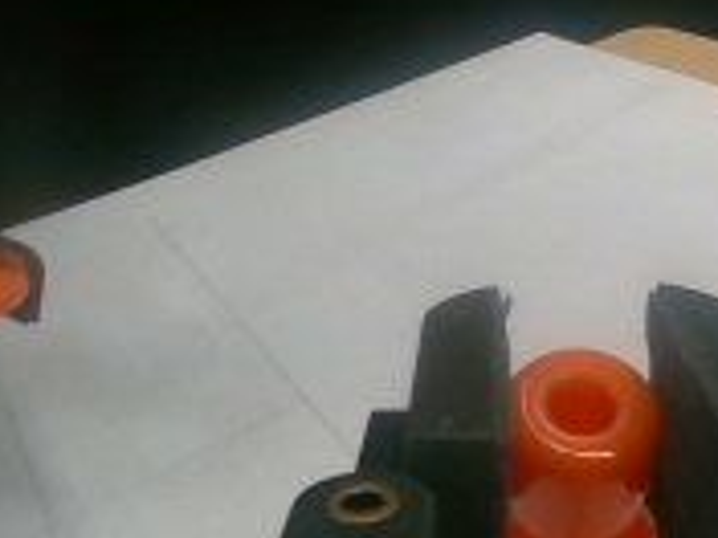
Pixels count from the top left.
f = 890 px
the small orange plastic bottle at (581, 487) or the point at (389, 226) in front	The small orange plastic bottle at (581, 487)
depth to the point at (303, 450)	0.303 m
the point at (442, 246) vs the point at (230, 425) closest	The point at (230, 425)
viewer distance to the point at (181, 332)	0.384 m
